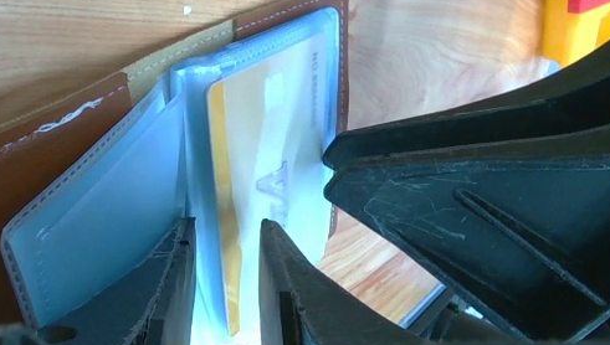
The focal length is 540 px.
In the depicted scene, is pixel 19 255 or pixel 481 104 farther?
pixel 481 104

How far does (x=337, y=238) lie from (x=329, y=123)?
8.7 cm

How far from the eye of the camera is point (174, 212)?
0.13 m

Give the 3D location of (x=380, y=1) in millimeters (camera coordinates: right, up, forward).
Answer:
(30, 69, 221)

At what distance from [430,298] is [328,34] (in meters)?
0.34

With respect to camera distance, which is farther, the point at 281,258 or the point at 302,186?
the point at 302,186

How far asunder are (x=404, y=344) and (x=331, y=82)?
0.12 metres

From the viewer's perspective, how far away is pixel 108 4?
109 mm

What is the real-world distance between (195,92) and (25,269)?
5.5 cm

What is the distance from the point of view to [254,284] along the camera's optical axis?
0.553ft

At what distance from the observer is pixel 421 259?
16.5cm

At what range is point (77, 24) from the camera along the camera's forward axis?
104 mm

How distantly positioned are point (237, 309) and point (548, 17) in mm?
457

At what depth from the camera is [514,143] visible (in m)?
0.16

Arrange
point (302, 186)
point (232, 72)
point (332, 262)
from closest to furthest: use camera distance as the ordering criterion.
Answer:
point (232, 72), point (302, 186), point (332, 262)

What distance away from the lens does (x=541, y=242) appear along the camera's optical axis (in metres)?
0.16

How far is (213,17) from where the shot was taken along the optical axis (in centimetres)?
13.8

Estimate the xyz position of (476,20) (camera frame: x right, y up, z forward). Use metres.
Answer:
(0.102, 0.093, 0.341)

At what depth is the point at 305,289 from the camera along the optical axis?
9.5 cm

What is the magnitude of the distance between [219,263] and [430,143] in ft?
0.27

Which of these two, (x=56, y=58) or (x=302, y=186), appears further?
(x=302, y=186)

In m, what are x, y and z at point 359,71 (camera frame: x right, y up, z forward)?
(0.021, 0.041, 0.223)

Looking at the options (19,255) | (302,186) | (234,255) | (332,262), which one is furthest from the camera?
(332,262)
